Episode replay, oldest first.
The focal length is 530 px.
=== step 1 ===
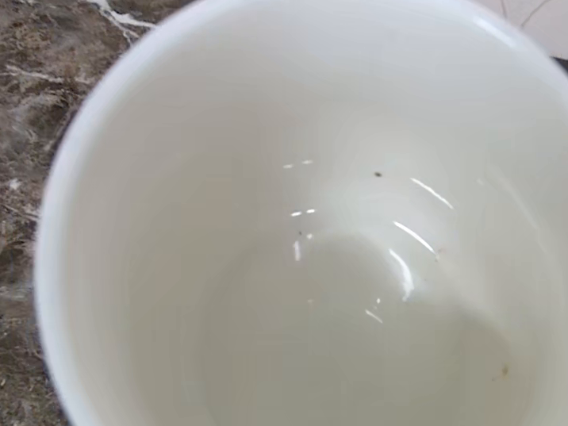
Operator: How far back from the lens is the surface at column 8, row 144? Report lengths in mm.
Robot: Its depth is about 396 millimeters.
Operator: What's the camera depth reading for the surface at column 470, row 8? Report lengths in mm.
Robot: Approximately 82 millimeters.
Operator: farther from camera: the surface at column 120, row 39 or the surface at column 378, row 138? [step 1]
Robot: The surface at column 120, row 39 sits farther back.
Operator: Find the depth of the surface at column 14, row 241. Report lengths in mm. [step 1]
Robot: 353 millimeters.
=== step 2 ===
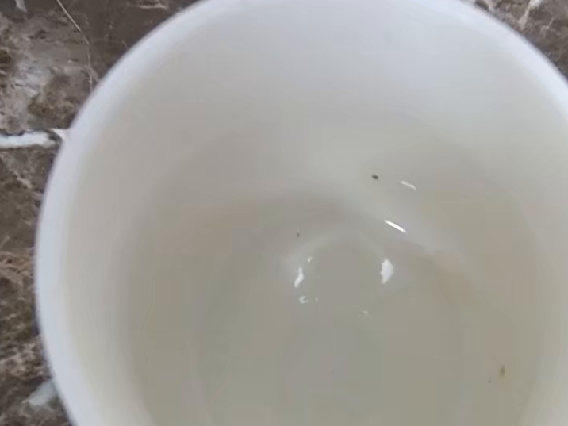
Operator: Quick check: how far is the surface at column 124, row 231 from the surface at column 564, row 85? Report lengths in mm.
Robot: ~68 millimeters
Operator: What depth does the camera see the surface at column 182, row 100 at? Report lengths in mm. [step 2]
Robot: The surface at column 182, row 100 sits about 88 millimeters away.
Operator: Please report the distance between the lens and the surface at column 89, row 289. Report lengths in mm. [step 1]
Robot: I'd say 74 millimeters.
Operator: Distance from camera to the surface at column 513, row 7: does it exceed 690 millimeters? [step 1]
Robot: no
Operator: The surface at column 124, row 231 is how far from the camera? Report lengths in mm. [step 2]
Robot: It's about 84 millimeters away.
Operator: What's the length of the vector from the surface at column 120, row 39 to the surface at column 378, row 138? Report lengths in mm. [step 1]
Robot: 382 millimeters or so.
